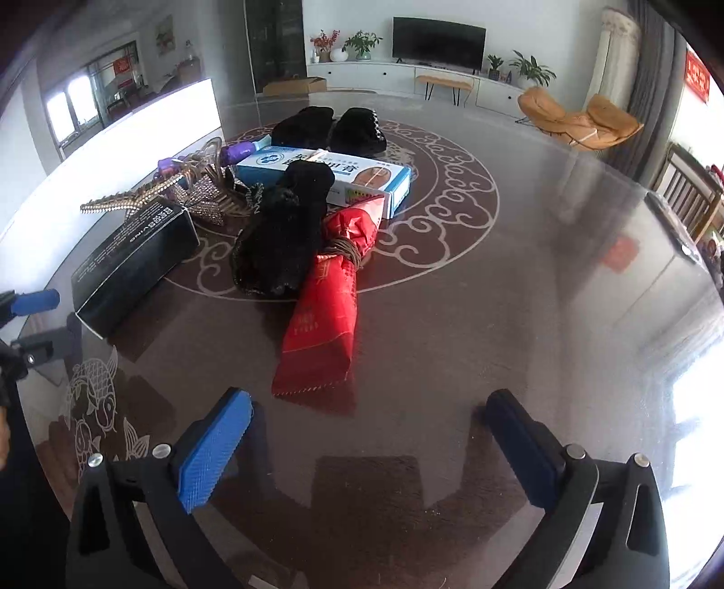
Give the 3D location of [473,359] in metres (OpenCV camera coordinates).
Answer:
(0.051, 0.024, 0.125)

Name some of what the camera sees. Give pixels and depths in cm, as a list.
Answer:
- red packet [326,308]: 11.3 cm
- blue-and-white box [360,174]: 17.7 cm

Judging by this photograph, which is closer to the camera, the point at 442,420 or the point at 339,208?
the point at 442,420

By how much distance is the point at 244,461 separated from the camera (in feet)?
0.318

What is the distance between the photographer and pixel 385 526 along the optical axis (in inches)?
3.30

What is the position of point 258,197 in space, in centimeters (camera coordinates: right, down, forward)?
(-6.6, -6.8, 15.0)

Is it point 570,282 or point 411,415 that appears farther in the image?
point 570,282

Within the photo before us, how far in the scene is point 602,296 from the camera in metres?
0.148

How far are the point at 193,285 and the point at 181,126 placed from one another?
1.125ft

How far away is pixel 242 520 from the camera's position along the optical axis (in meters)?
0.082

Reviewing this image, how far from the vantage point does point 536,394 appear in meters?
0.113

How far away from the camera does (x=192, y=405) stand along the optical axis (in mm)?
110

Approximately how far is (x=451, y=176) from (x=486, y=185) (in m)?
0.033

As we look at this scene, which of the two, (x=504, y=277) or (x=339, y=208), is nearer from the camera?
(x=504, y=277)

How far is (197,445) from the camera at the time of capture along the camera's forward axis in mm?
66

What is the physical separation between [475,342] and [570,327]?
6.8 cm

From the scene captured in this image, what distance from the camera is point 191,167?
0.166m

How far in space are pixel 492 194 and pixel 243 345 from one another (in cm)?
22.2
